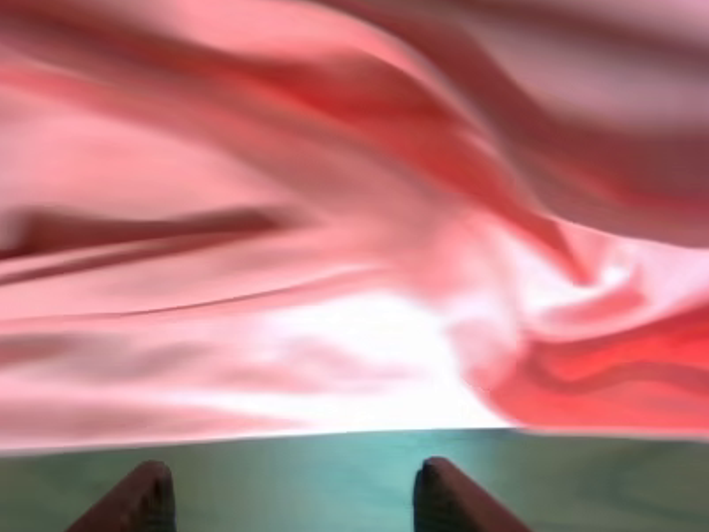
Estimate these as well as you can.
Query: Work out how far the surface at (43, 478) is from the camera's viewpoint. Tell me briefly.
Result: Depth: 21.8 cm.
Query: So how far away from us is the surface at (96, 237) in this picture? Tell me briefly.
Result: Somewhere near 15.3 cm.
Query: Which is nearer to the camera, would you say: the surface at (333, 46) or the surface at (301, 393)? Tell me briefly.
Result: The surface at (333, 46).
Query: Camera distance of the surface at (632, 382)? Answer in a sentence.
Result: It's about 18.7 cm away.
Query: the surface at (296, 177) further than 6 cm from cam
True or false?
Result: True.
